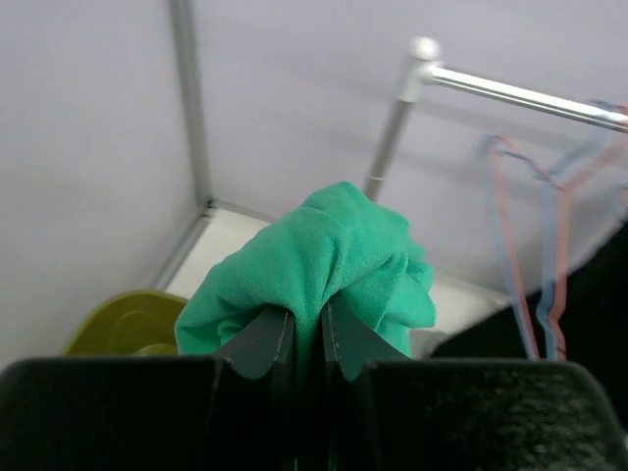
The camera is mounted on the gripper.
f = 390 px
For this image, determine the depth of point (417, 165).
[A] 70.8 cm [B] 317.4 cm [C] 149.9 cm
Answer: [A]
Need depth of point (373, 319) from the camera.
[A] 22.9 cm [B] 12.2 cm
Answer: [B]
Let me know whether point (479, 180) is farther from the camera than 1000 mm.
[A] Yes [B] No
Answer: [B]
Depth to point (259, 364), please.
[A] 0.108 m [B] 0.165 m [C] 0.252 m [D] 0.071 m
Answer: [D]
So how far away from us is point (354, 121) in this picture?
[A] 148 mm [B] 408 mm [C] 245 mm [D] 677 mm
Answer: [D]
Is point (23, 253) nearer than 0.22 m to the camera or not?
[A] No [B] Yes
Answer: [A]
